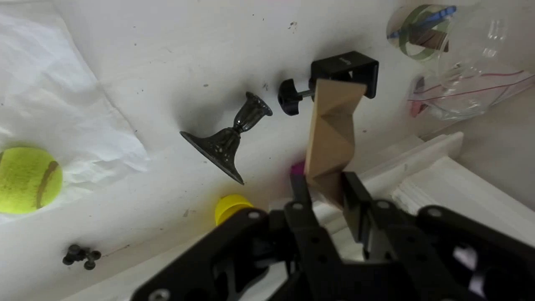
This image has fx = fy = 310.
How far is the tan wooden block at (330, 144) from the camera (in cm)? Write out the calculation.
Actual size: about 5.8 cm
Endpoints: (322, 194), (342, 82)
Size in pixels = sqrt((342 - 322)^2 + (194 - 82)^2) = 114 px
Depth = focal length * actual size / size in pixels = 310 * 5.8 / 114 = 15.8 cm
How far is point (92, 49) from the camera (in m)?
0.293
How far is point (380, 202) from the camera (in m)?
0.129
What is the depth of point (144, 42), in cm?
30.7
